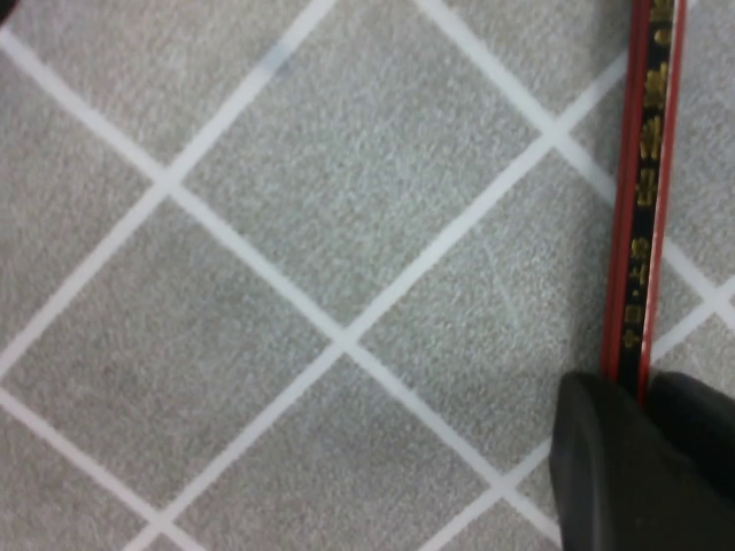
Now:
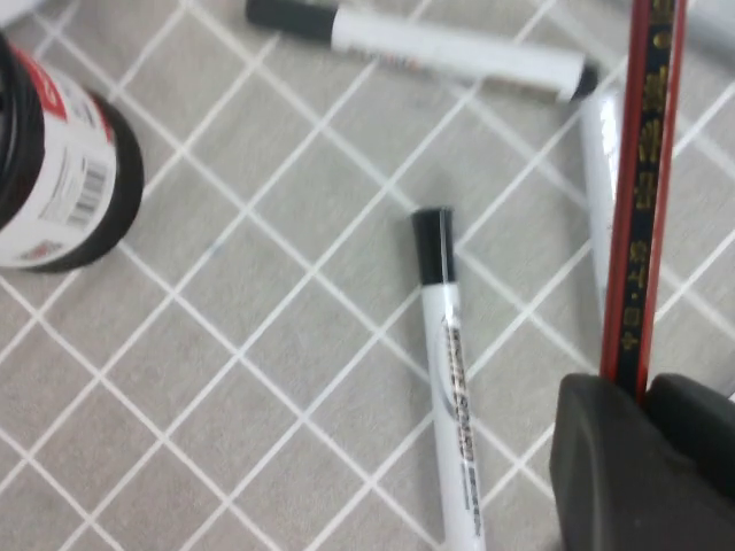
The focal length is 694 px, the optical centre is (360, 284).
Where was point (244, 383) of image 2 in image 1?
[357, 409]
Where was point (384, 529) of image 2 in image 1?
out of view
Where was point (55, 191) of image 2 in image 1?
out of view
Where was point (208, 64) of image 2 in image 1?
out of view
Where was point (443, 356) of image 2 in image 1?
out of view
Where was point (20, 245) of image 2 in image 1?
out of view
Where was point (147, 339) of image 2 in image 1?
[101, 297]
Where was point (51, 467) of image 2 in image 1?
out of view
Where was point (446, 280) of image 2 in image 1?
out of view
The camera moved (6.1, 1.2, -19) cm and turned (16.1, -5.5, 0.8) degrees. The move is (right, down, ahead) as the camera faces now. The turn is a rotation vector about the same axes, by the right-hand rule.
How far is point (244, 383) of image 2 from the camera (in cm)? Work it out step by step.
Match in image 1: (357, 409)
Lens distortion: small
Without the rotation = (357, 409) rotated by (-16.1, 5.5, -0.8) degrees = (431, 628)
Shift in y = 628 − 383 = 245 px
Pixels from centre = 628 − 284 = 344 px
Depth = (focal length × move down − pixels from centre × move ahead) ÷ shift = (694 × 1.2 − 344 × (-19)) ÷ 245 = (832.8 − (-6536)) ÷ 245 = 7368.8 ÷ 245 = 30.1 cm
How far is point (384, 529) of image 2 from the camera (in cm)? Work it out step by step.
Match in image 1: out of view, so can't triangulate
Estimated depth ≈ 29.1 cm
